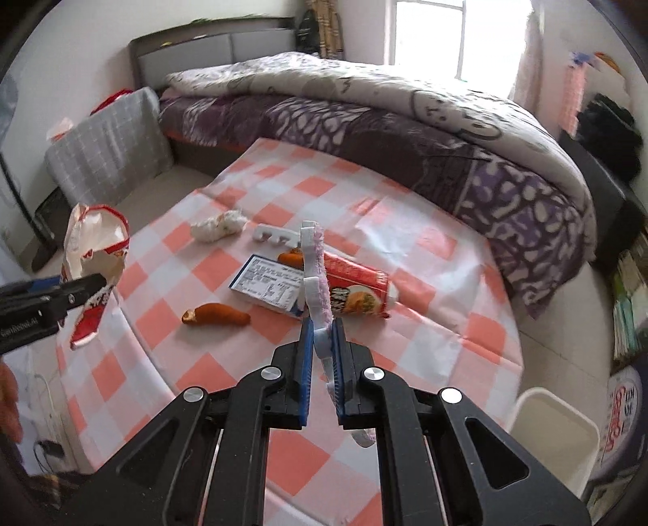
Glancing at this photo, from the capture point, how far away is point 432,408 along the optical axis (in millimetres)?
62

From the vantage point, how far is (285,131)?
1.844ft

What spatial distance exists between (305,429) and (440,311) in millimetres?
198

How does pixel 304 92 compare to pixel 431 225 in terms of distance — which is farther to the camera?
pixel 304 92

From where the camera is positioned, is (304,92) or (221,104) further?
(221,104)

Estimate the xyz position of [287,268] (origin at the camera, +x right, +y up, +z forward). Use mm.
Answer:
(-44, -4, 298)

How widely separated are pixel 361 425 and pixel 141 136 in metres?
1.482

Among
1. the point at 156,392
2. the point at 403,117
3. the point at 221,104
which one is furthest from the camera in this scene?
the point at 221,104

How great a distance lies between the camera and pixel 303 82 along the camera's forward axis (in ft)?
1.902

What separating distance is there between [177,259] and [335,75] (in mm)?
608

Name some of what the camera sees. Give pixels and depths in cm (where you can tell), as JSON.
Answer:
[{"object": "red snack tube", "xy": [359, 289], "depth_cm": 24.7}, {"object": "blue-edged paper slip", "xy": [267, 287], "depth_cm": 28.0}, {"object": "grey checked cushion", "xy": [109, 150]}, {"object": "brown food scrap", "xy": [219, 314], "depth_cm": 26.0}, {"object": "crumpled white tissue", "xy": [219, 229], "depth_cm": 34.4}, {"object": "white bin", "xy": [555, 429]}]

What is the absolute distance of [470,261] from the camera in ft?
1.065

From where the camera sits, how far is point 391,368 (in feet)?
0.763

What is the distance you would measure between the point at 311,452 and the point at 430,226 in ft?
1.146

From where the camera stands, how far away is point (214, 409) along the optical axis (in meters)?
0.061

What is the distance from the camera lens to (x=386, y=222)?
368mm

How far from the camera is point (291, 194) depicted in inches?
16.31

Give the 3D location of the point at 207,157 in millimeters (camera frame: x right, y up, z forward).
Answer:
(-510, 471, 937)
